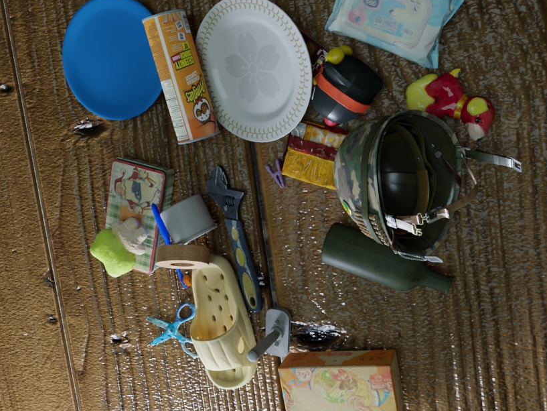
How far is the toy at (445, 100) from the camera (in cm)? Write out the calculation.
Opposite edges: (410, 84), (492, 123)
Real size across the line of sight ≈ 13.7 cm
Size in the image = √((492 - 410)² + (123 - 84)²) = 91 px
Focal length ≈ 610 px
Distance from the camera = focal length × real size / size in the image = 610 × 13.7 / 91 = 91.8 cm
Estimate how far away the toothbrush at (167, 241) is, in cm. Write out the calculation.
Opposite edges: (151, 205), (188, 287)
Real size across the line of sight ≈ 16.5 cm
Size in the image = √((188 - 151)² + (287 - 205)²) = 90 px
Distance from the camera = focal length × real size / size in the image = 610 × 16.5 / 90 = 111.8 cm
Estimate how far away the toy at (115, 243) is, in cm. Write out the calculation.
Opposite edges: (101, 262), (143, 227)
Real size across the line of sight ≈ 9.9 cm
Size in the image = √((143 - 101)² + (262 - 227)²) = 55 px
Distance from the camera = focal length × real size / size in the image = 610 × 9.9 / 55 = 109.8 cm
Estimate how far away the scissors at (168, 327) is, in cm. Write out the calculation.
Opposite edges: (189, 302), (190, 356)
Real size across the line of sight ≈ 10.4 cm
Size in the image = √((190 - 189)² + (356 - 302)²) = 54 px
Distance from the camera = focal length × real size / size in the image = 610 × 10.4 / 54 = 117.5 cm
